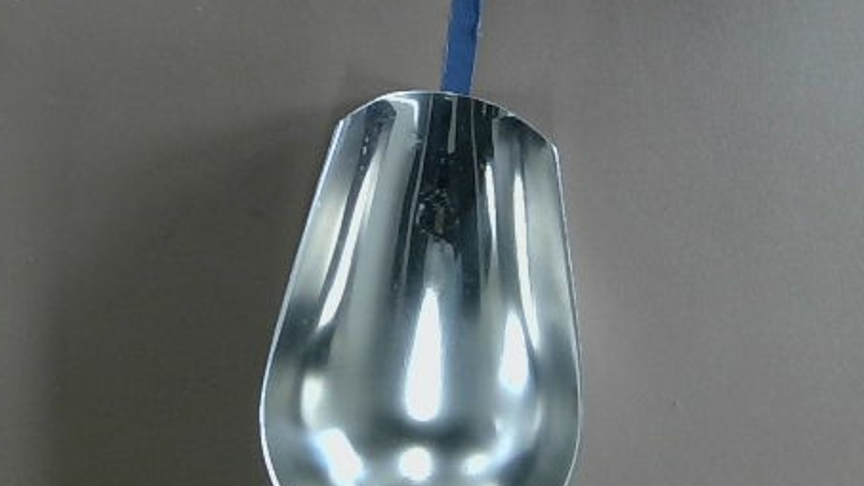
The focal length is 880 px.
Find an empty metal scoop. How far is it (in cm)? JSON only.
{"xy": [420, 332], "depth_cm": 28.0}
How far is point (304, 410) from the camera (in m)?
0.278
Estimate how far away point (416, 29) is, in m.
0.294
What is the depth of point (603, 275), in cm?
29.8
